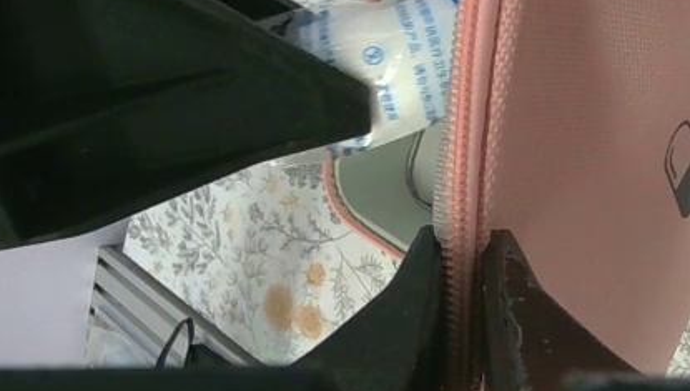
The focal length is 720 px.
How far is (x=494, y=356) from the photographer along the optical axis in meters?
0.086

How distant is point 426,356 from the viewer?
3.24 inches

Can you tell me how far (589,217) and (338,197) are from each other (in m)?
0.307

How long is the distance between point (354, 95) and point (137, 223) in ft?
2.210

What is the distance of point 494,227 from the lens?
0.430ft

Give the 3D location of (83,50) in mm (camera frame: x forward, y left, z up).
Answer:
(150, 50, 29)

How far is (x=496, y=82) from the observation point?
0.399 feet

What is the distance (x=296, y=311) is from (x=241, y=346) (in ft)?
0.277

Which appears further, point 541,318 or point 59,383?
point 541,318

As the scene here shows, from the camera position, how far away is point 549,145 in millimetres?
140

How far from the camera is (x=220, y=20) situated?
5.94 inches

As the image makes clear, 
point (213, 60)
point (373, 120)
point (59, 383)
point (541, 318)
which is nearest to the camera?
point (59, 383)

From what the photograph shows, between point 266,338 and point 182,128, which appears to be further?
point 266,338

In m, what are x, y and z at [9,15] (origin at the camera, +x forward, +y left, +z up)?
(0.142, 0.060, 0.033)

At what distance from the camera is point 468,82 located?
4.76 inches

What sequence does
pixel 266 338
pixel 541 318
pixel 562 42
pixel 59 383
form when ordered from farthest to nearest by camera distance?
pixel 266 338 > pixel 562 42 > pixel 541 318 > pixel 59 383

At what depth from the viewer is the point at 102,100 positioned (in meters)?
0.155

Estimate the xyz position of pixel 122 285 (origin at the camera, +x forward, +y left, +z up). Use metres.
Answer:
(0.825, 0.231, -0.094)

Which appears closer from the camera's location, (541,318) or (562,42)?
(541,318)

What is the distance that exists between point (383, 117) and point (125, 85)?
0.190 feet

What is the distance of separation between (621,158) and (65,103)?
12.3 centimetres

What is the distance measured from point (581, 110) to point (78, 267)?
0.788 meters

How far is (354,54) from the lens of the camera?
169 millimetres
